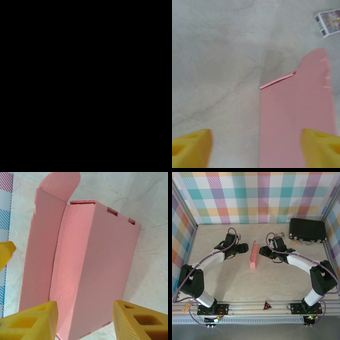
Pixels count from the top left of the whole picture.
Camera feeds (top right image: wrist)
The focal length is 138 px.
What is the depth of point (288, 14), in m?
0.31
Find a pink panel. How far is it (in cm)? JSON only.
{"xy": [299, 119], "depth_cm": 14.7}
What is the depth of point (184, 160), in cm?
6.0
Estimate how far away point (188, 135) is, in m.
0.08
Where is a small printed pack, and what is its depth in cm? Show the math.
Location: (331, 21)
Opposite edges: (327, 10), (335, 33)
Size in pixels = sqrt((335 - 327)^2 + (33 - 10)^2) = 24 px
Physical size: about 6.1 cm
Depth = focal length * physical size / size in pixels = 138 * 6.1 / 24 = 35.1 cm
